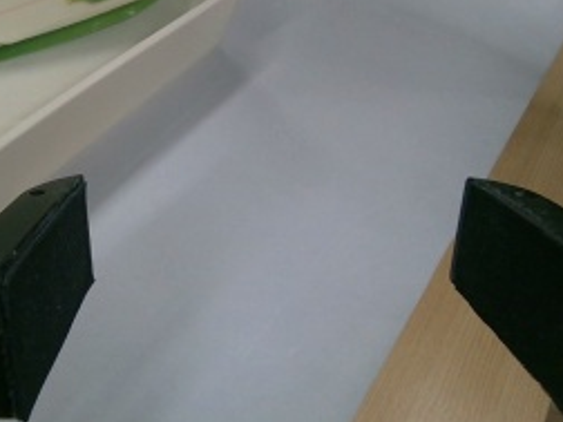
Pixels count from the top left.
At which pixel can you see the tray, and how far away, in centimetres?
(119,72), 15 cm
